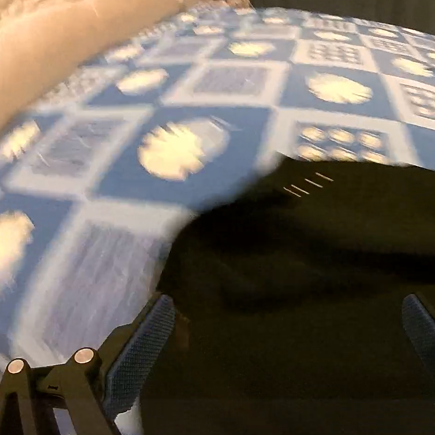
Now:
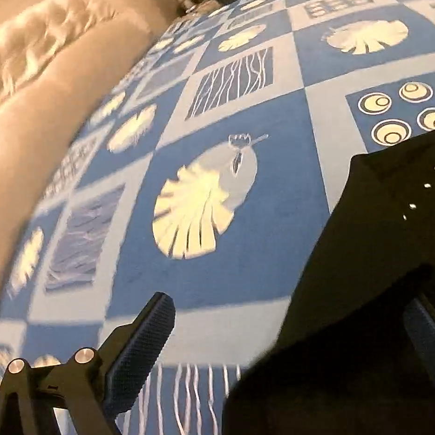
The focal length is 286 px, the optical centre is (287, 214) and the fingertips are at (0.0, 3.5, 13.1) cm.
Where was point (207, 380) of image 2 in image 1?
[150, 246]
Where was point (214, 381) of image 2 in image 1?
[153, 247]
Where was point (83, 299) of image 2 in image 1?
[69, 183]
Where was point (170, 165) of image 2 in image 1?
[163, 118]
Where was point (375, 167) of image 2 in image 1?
[289, 166]
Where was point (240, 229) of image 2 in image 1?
[204, 174]
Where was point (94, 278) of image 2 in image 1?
[83, 172]
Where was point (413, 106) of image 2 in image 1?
[334, 144]
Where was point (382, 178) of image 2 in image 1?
[288, 171]
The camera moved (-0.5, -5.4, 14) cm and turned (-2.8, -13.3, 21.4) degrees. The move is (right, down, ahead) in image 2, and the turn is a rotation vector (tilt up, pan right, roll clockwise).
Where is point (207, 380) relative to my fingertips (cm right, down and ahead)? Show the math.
In image 1: (150, 246)
Lens distortion: too large to triangulate
Depth by eye: about 15.8 cm
Right of the camera: about -5.2 cm
Down from the camera: about 10.8 cm
From the fingertips = (right, down, depth) - fingertips = (-5.2, 10.8, 15.8) - (0.0, 3.5, 13.1) = (-5.2, 7.3, 2.7) cm
Between the fingers? no
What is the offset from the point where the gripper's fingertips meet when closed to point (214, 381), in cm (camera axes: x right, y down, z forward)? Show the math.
In image 1: (153, 247)
Lens distortion: too large to triangulate
Depth by eye: about 15.6 cm
Right of the camera: about -4.7 cm
Down from the camera: about 10.7 cm
From the fingertips = (right, down, depth) - fingertips = (-4.7, 10.7, 15.6) - (0.0, 3.5, 13.1) = (-4.7, 7.2, 2.5) cm
Between the fingers? no
